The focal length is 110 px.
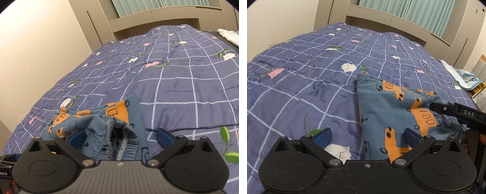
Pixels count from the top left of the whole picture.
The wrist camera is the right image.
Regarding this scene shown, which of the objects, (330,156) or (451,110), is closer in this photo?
(330,156)

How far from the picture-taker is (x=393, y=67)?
37.7 cm

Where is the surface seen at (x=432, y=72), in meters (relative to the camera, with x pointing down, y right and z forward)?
(-0.145, 0.314, 0.465)

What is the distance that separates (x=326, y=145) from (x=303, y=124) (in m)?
0.046

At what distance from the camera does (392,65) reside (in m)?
0.390

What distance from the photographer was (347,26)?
0.912 metres

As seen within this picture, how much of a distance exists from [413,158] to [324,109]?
153mm

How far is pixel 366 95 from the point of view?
0.177m

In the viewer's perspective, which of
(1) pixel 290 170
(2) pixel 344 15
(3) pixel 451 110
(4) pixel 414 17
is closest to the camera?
(1) pixel 290 170

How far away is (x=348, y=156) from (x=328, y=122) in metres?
0.061

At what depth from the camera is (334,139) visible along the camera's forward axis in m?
0.143

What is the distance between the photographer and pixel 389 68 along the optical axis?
359 millimetres

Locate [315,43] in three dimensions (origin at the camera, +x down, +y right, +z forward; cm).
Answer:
(-24.4, -21.5, 37.6)

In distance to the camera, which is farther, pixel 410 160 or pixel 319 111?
pixel 319 111

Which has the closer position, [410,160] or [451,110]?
[410,160]

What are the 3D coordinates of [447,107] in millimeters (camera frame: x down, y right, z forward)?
(9, 135, 154)

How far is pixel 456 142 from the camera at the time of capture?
7.0cm

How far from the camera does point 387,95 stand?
0.584ft

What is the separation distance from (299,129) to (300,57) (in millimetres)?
247

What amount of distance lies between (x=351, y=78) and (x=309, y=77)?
0.098m

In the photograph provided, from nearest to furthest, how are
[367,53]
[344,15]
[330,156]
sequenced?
[330,156] < [367,53] < [344,15]

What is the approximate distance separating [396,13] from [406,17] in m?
0.201

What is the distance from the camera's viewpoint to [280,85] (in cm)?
17.1
